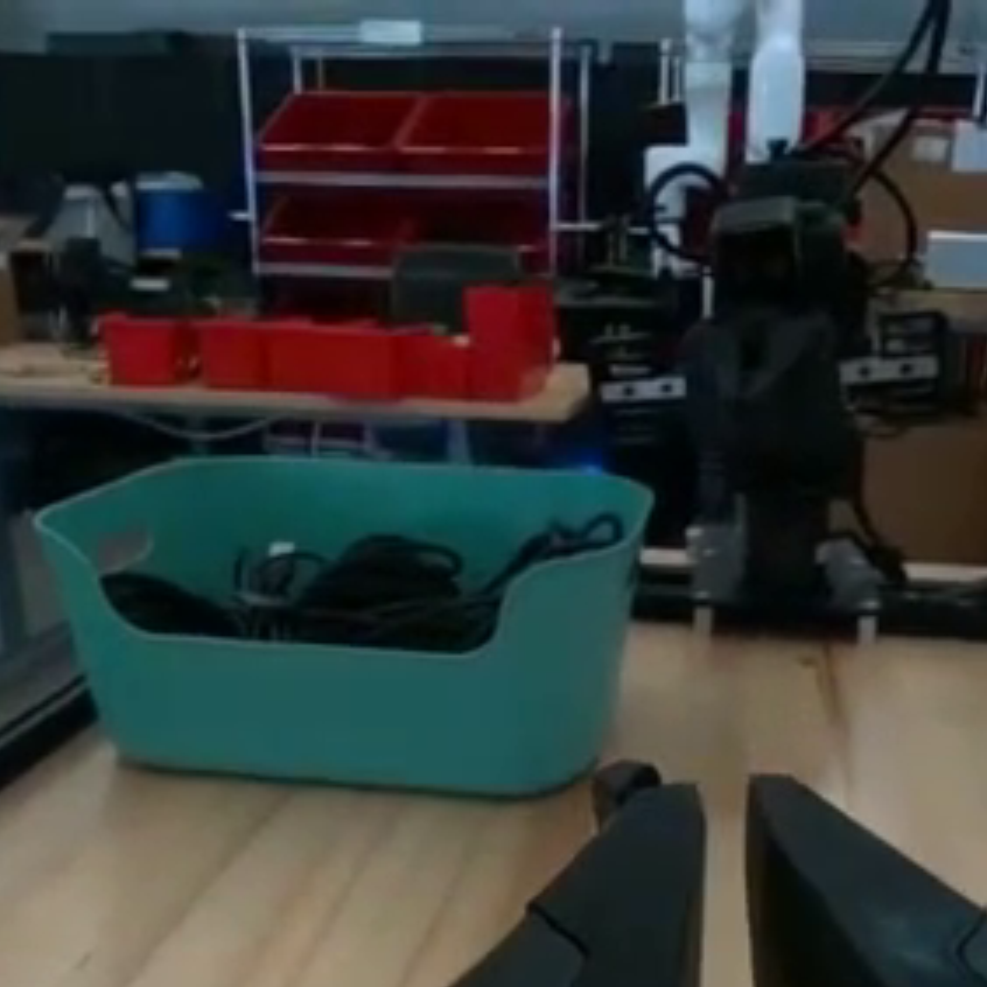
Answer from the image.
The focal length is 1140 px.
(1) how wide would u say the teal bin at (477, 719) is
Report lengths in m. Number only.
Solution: 0.251
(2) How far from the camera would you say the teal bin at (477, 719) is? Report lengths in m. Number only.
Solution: 0.498
